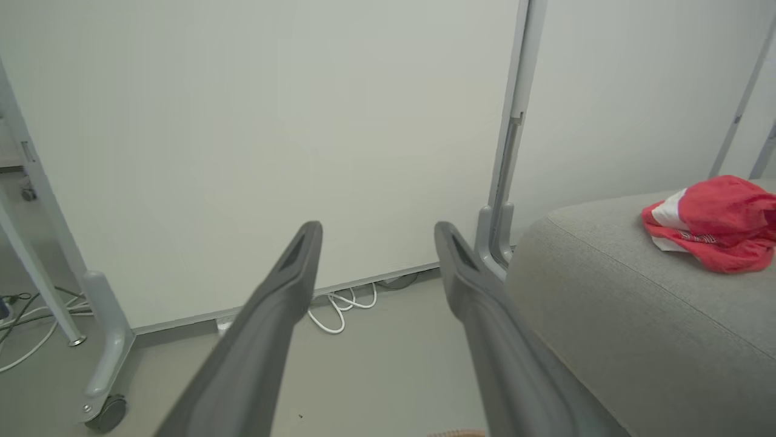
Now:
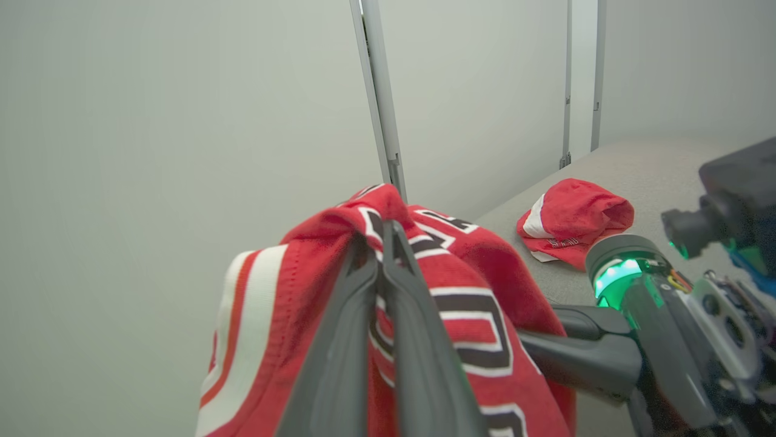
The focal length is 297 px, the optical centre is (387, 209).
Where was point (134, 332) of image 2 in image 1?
[258, 196]
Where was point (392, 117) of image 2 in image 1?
[530, 73]
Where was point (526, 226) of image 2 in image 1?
[656, 210]
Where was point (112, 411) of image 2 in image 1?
[223, 254]
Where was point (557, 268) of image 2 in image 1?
[678, 260]
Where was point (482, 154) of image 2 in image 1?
[613, 144]
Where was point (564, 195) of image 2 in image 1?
[716, 189]
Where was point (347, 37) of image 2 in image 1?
out of view
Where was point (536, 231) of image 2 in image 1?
[667, 218]
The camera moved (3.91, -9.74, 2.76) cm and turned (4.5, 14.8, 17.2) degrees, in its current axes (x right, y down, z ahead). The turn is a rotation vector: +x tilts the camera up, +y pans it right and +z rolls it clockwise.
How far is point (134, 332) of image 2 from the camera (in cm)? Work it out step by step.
Same point in image 1: (258, 196)
Lens distortion: too large to triangulate
Depth by eye ≈ 52.2 cm
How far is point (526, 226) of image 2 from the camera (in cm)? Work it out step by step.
Same point in image 1: (656, 210)
Lens distortion: too large to triangulate
Depth by eye ≈ 53.6 cm
